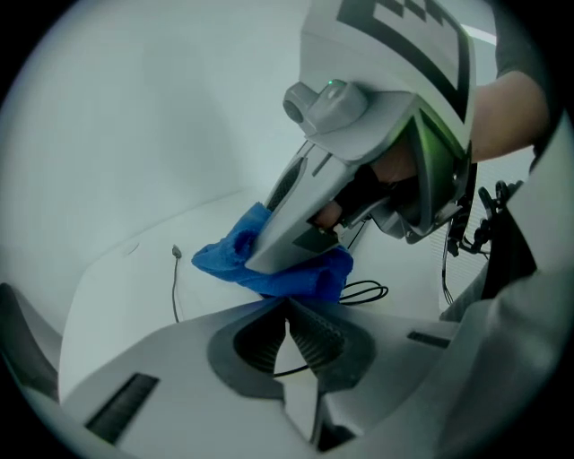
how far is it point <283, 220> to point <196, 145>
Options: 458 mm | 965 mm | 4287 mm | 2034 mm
458 mm
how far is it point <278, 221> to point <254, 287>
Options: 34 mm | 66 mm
66 mm
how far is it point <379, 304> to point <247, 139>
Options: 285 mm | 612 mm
612 mm
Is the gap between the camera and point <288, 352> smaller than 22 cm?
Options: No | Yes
Yes
